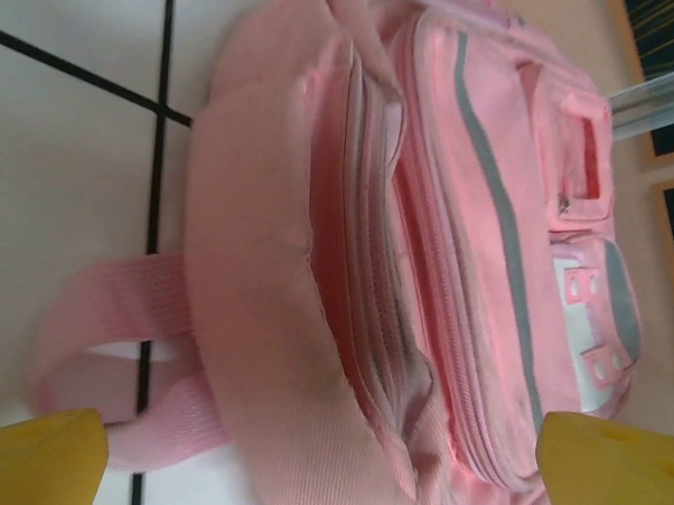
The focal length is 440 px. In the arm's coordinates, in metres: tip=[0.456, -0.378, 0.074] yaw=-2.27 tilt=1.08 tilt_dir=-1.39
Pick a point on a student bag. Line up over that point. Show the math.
Student bag: pixel (261, 280)
Going straight down, the gripper lands at: (247, 428)
Gap right in the image ≈ -0.004 m
Gap up in the image ≈ 0.036 m
Image right, in the arm's axes = (cos(yaw), sin(yaw)) = (cos(-2.27), sin(-2.27)) = (-0.644, -0.765)
Image up, in the arm's axes = (-sin(yaw), cos(yaw)) = (0.765, -0.644)
Move = gap right · image right + gap up · image up = -0.004 · (-0.644, -0.765) + 0.036 · (0.765, -0.644) = (0.030, -0.020) m
Goal = tip + move = (0.456, -0.378) + (0.030, -0.020) = (0.486, -0.398) m
Length of the move = √(0.030² + (-0.020)²) = 0.036 m
Already lined up (within 0.02 m)? 0.036 ≥ 0.02, so no
